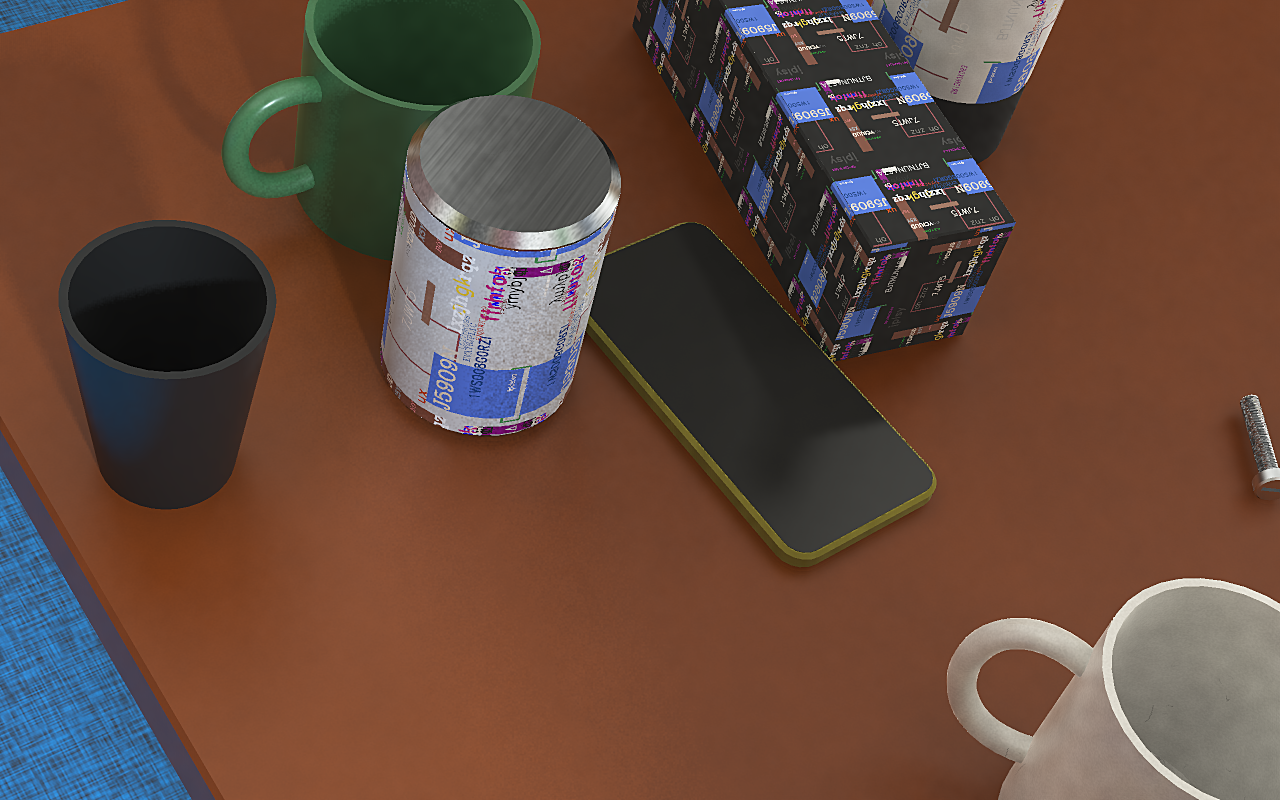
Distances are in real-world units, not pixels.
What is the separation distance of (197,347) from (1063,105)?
1.432ft

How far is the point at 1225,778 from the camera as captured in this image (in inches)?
26.86

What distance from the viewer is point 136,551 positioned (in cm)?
68.1

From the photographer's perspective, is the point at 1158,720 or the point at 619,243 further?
the point at 619,243

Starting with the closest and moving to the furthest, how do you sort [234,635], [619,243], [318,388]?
[234,635], [318,388], [619,243]

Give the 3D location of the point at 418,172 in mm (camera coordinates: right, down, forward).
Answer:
(-74, -76, 668)

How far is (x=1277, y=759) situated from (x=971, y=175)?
10.02 inches

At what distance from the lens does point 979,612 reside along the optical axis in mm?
733

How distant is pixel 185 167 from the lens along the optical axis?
79.8 cm

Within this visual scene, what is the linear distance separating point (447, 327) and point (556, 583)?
0.099 meters

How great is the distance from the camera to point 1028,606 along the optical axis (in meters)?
0.739

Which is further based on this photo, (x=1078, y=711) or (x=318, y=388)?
(x=318, y=388)

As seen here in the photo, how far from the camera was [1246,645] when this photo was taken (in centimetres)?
64.7

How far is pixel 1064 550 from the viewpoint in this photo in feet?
2.491

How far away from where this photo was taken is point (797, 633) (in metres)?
0.712

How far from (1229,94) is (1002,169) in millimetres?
145

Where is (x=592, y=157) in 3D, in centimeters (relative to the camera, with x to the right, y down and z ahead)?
(-1.6, -8.4, 68.6)

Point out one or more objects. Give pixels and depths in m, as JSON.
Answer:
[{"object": "box", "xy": [834, 164], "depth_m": 0.769}, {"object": "mug", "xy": [371, 126], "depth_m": 0.735}]
